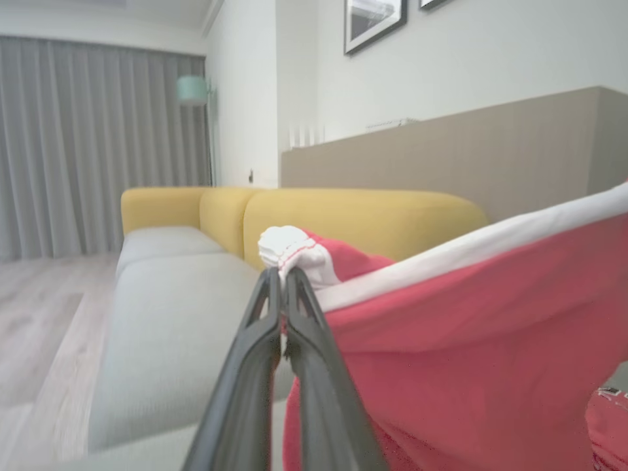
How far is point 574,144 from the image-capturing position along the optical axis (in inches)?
27.37

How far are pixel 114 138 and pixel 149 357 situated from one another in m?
3.34

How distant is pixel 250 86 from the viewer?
2.29 m

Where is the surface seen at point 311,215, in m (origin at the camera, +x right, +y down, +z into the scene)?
(-0.012, -0.064, 1.043)

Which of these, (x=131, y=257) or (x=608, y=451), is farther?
(x=131, y=257)

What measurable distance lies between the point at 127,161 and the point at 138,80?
849 mm

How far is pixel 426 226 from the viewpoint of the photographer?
70.9 centimetres

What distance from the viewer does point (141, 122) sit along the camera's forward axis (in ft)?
10.74

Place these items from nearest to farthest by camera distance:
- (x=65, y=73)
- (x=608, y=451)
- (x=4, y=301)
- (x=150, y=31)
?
(x=608, y=451), (x=4, y=301), (x=65, y=73), (x=150, y=31)

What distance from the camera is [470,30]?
1.16m

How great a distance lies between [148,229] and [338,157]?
1710 millimetres

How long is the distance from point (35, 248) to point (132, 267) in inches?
99.95

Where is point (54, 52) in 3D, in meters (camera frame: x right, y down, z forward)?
(-2.475, -1.773, 2.801)

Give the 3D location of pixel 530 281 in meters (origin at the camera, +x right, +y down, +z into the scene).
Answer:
(0.090, 0.019, 0.140)

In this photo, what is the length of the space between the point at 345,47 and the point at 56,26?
2956 millimetres

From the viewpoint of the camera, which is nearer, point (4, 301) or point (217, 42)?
point (4, 301)

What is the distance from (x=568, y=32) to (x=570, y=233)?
3.630 feet

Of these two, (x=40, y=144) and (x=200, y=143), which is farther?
(x=200, y=143)

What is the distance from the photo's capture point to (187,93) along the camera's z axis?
2981 mm

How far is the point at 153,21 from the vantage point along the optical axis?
3179mm

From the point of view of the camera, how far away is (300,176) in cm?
176.6

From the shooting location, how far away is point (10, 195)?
108.15 inches

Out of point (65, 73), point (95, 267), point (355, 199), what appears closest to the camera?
point (355, 199)
